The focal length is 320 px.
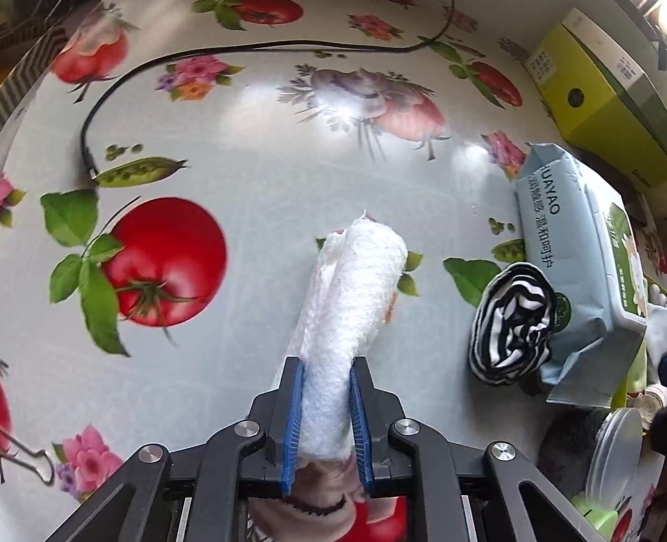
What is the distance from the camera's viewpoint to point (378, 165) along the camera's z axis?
0.606 feet

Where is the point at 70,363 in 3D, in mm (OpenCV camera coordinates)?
(-132, 45, 113)

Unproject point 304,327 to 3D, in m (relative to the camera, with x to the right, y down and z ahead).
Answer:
(-0.012, 0.023, 0.130)

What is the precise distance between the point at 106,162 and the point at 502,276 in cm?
24.4

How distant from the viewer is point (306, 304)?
0.452 ft

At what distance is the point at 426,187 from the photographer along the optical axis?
18.9cm

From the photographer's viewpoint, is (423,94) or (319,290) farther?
(423,94)

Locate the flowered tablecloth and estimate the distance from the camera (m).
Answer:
(247, 158), 0.166 m

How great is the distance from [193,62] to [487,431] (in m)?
0.315

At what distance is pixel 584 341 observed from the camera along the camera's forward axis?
0.440ft

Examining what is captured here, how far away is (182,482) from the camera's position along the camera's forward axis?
5.8cm

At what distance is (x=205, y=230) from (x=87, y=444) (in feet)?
0.424

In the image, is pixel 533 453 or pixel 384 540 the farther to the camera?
pixel 533 453

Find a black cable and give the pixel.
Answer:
[256, 47]

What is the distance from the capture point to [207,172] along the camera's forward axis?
158 mm

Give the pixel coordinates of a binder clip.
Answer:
(16,451)

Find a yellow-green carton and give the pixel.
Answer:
[602, 96]

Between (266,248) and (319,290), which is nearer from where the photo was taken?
(319,290)

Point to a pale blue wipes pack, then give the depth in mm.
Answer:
(577, 271), 145 mm

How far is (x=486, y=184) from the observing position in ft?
0.674

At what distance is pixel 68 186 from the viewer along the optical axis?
134 millimetres

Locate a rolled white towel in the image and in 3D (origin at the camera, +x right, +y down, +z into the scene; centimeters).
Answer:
(350, 302), at (0.7, 1.2, 12.1)

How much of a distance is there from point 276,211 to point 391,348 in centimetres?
9.2
